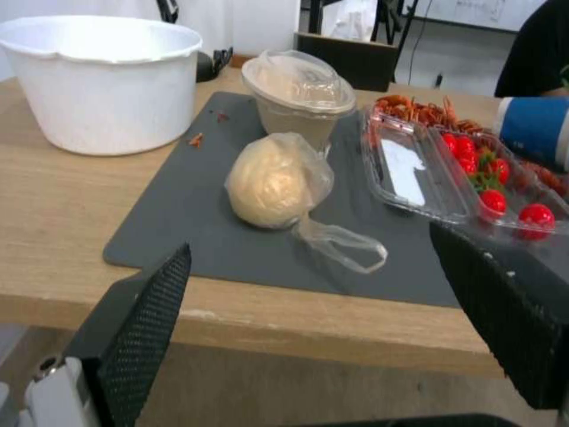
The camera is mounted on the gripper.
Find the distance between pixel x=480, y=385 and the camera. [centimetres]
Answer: 107.7 cm or so.
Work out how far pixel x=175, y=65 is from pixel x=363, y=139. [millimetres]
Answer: Approximately 241 mm.
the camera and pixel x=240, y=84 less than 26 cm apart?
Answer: No
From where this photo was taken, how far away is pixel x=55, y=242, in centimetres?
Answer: Depth: 24.8 cm.
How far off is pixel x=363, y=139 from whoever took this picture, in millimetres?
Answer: It's about 377 mm away.
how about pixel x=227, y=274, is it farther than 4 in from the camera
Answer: Yes
